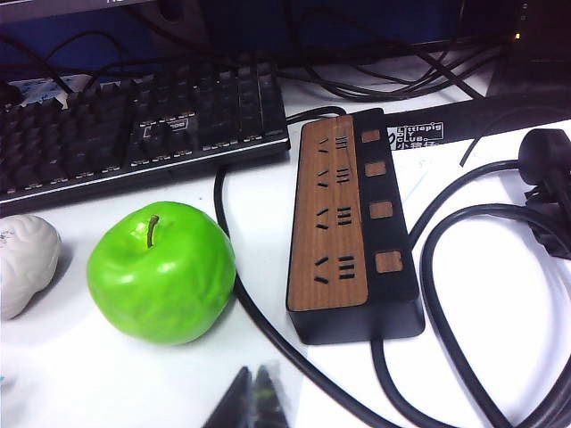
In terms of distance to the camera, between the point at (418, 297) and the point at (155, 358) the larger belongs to the point at (155, 358).
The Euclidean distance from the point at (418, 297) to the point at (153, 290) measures 0.135 metres.
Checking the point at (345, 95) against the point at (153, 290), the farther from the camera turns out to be the point at (345, 95).
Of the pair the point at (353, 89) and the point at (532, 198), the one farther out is the point at (353, 89).
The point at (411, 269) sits 0.217 metres from the camera.
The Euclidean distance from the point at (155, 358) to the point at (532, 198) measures 0.260 metres.
